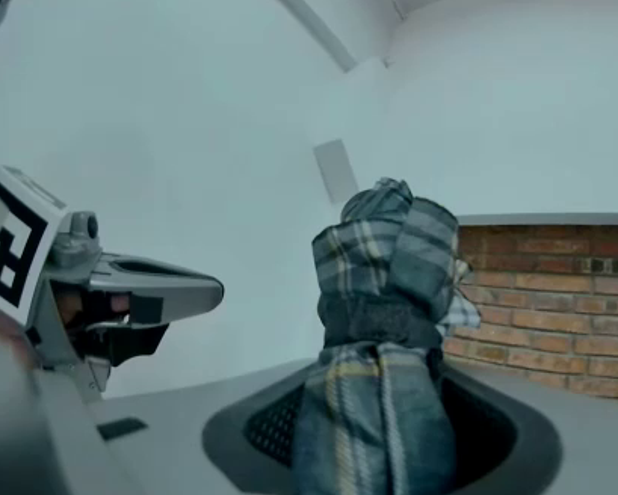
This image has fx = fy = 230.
Prompt: Of the two, the folded plaid umbrella at pixel (383, 314) and the spot at pixel (532, 373), which one is farther back? Reply in plain English.
Response: The spot at pixel (532, 373) sits farther back.

Prompt: Of the two, the spot at pixel (239, 362) and the spot at pixel (307, 115), which one is farther back? Reply in plain English.
Response: The spot at pixel (307, 115) sits farther back.

Prompt: Of the two, the spot at pixel (340, 65) and the spot at pixel (349, 261), which one is farther back? Reply in plain English.
Response: The spot at pixel (340, 65) sits farther back.

Prompt: Of the two, the spot at pixel (479, 293) and the spot at pixel (375, 249), which one is farther back? Reply in plain English.
Response: The spot at pixel (479, 293) sits farther back.

Prompt: Checking: how far is the spot at pixel (479, 293) from the folded plaid umbrella at pixel (383, 314)? Reply in plain English.
Response: My estimate is 0.685 metres.

Prompt: How far off is the spot at pixel (340, 65) from the spot at pixel (307, 115)? Reply in plain English.
Response: Estimated: 0.389 metres.

